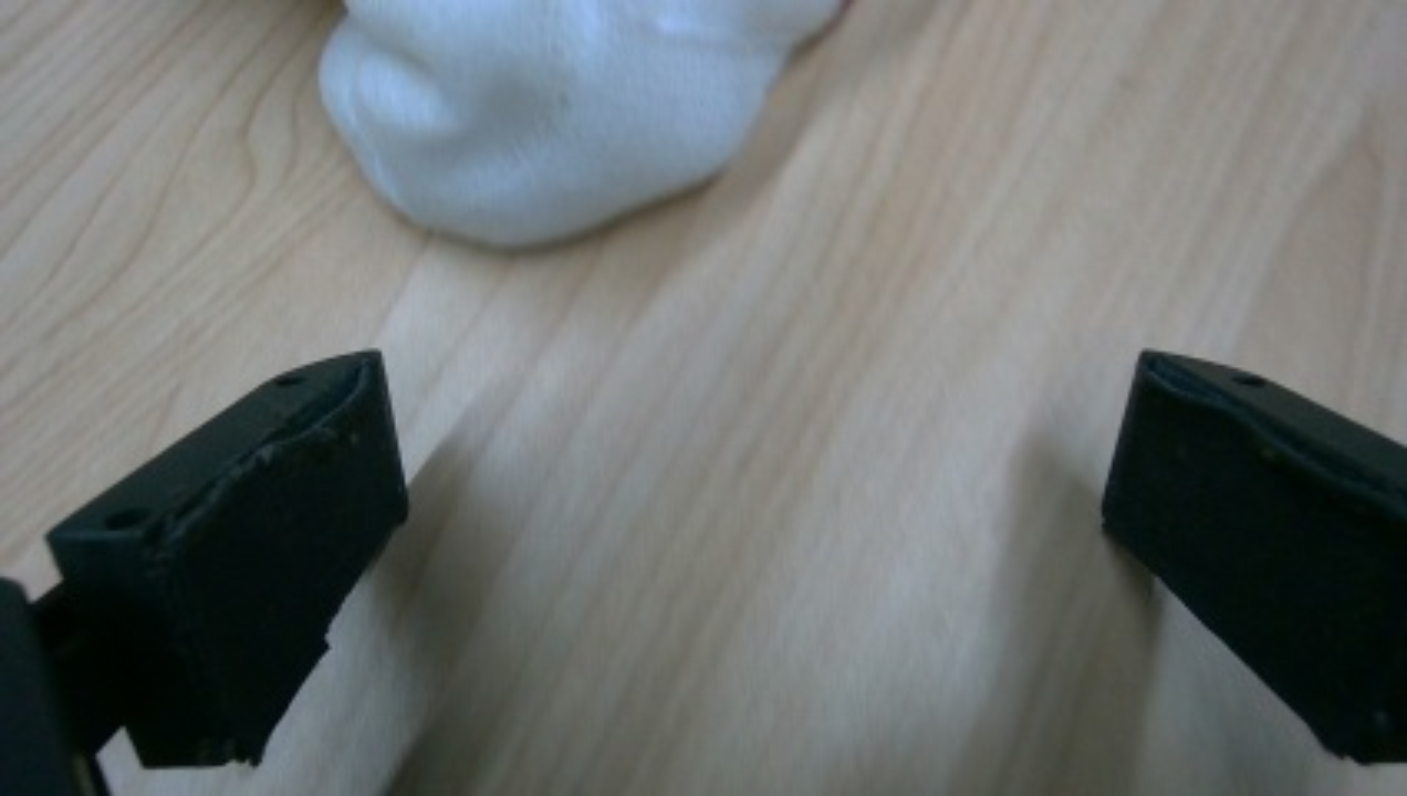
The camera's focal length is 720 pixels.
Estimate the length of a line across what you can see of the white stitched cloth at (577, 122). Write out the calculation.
Real size ≈ 6.4 cm
Opposite edges: (333, 122), (751, 122)
Size in the image = 751 - 333 = 418 px
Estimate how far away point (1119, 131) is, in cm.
12.0
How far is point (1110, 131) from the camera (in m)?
0.120
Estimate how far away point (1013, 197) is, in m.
0.115
